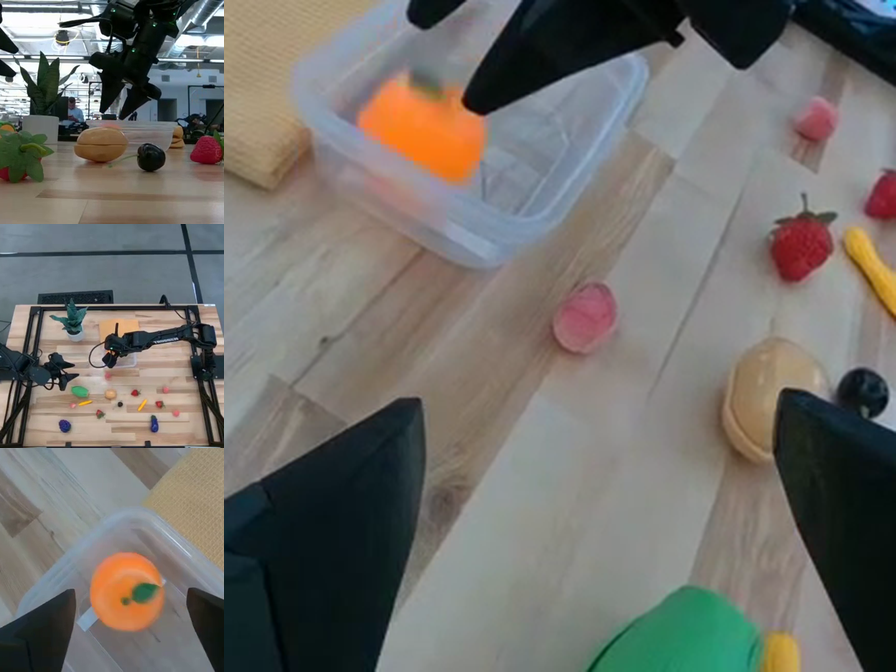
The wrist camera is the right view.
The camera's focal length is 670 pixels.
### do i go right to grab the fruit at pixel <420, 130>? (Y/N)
N

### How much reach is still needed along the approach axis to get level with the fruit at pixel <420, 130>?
18.4cm along the approach axis.

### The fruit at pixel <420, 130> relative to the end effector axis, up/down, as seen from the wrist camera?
The fruit at pixel <420, 130> is 3.0cm up.

